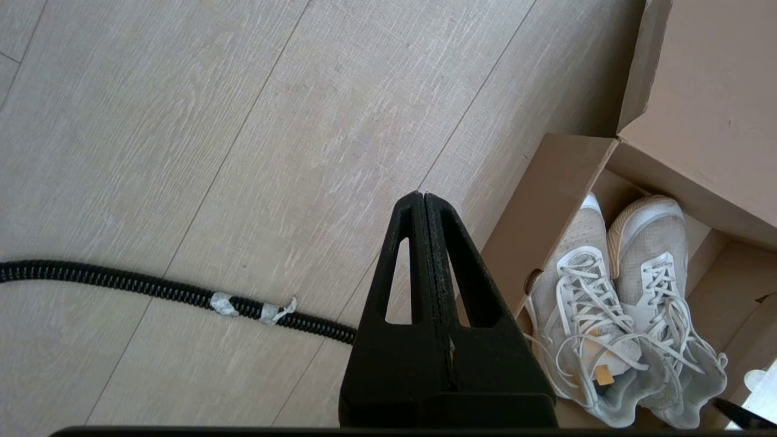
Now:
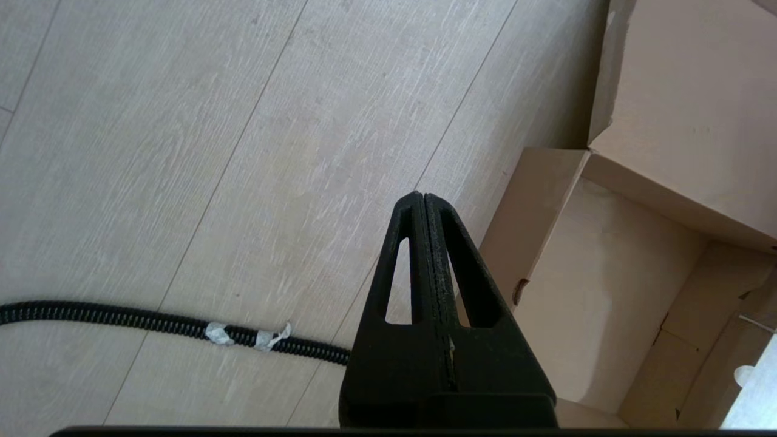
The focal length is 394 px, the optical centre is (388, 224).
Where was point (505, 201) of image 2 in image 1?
[524, 186]
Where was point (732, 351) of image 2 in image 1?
[745, 353]
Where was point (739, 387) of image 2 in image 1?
[748, 390]
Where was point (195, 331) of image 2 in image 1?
[200, 300]
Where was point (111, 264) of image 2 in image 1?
[117, 227]
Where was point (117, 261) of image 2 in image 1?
[123, 224]
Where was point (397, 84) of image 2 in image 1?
[420, 55]
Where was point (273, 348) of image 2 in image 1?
[278, 322]
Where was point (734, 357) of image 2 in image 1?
[746, 360]
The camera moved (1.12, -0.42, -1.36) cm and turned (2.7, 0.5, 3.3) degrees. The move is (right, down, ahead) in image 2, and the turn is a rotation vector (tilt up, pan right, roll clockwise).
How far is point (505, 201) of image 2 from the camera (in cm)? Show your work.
In image 1: (524, 186)
Lens distortion: small
With the camera's turn undone = (524, 186) rotated by (-2.7, -0.5, -3.3) degrees = (518, 197)
Disparity in x = 518 - 505 = 13 px
Pixels from centre = 518 - 388 = 130 px
Depth = (focal length * move right - pixels from centre * move ahead) / disparity = (394 * 1.12 - 130 * (-1.36)) / 13 = (441.28 - (-176.8)) / 13 = 618.08 / 13 = 47.5 cm
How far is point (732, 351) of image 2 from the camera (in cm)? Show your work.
In image 1: (745, 353)
Lens distortion: small
With the camera's turn undone = (745, 353) rotated by (-2.7, -0.5, -3.3) degrees = (752, 352)
Disparity in x = 752 - 732 = 20 px
Pixels from centre = 752 - 388 = 364 px
Depth = (focal length * move right - pixels from centre * move ahead) / disparity = (394 * 1.12 - 364 * (-1.36)) / 20 = (441.28 - (-495.04)) / 20 = 936.32 / 20 = 46.8 cm
